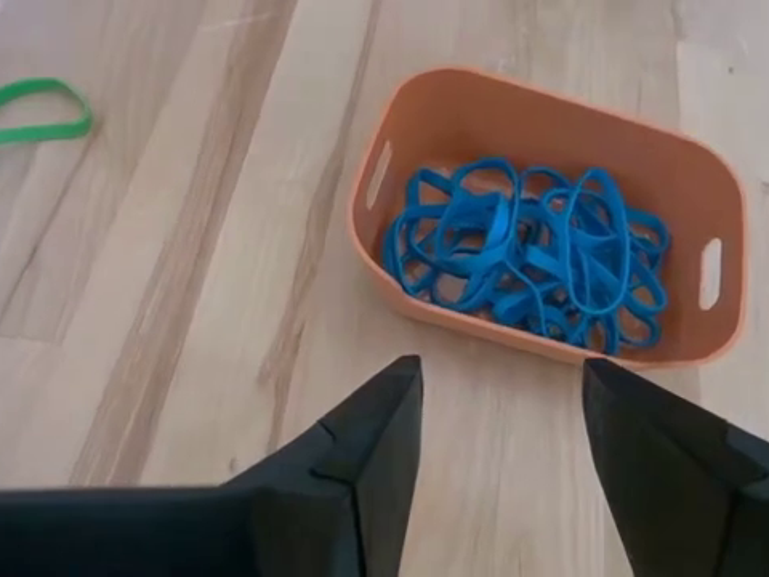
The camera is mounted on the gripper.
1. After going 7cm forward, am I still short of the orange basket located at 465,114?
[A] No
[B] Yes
[B] Yes
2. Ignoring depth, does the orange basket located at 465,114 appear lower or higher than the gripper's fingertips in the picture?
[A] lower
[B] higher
[B] higher
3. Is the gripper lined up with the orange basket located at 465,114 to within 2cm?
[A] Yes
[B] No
[B] No
